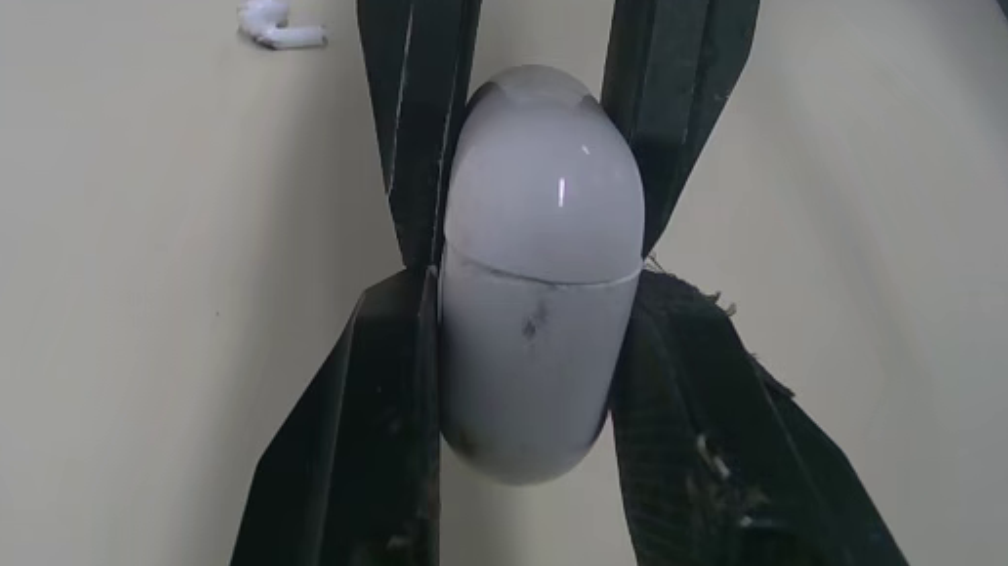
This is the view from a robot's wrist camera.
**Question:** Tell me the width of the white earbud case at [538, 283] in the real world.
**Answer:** Roughly 19 mm

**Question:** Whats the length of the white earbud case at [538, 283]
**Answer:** Roughly 48 mm

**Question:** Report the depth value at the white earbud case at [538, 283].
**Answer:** Roughly 72 mm

